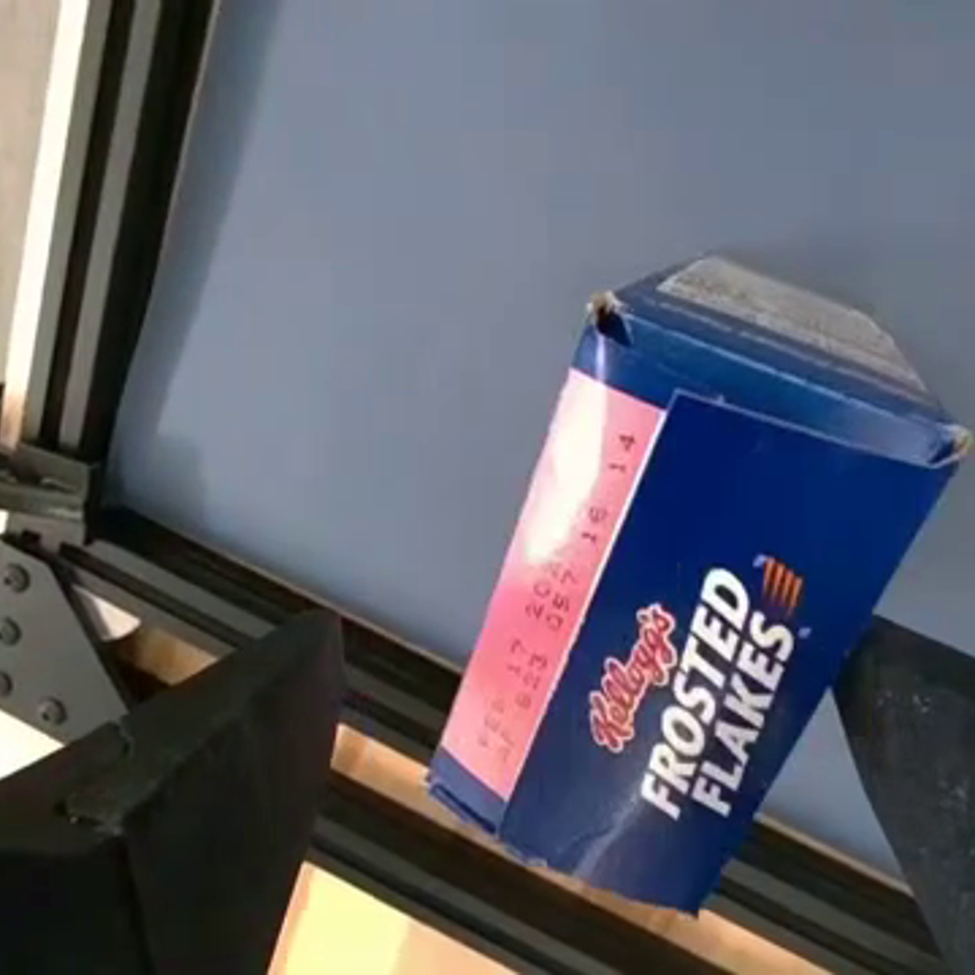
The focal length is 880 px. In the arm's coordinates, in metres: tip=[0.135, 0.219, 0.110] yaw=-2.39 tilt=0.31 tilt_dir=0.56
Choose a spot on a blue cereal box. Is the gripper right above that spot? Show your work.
Blue cereal box: at (754, 450)
Where the gripper would land: (592, 648)
Offset right in the picture ≈ 0.018 m
Offset up in the picture ≈ 0.030 m
Picture right, in the arm's axes = (cos(yaw), sin(yaw)) = (cos(-2.39), sin(-2.39)) = (-0.731, -0.683)
Picture up, in the arm's axes = (-sin(yaw), cos(yaw)) = (0.683, -0.731)
Move = offset right × picture right + offset up × picture up = 0.018 × (-0.731, -0.683) + 0.030 × (0.683, -0.731) = (0.007, -0.034) m
Target = tip + move = (0.135, 0.219) + (0.007, -0.034) = (0.142, 0.185) m
Length of the move = √(0.007² + (-0.034)²) = 0.035 m
Lined up (within 0.02 m)? 0.035 ≥ 0.02, so no
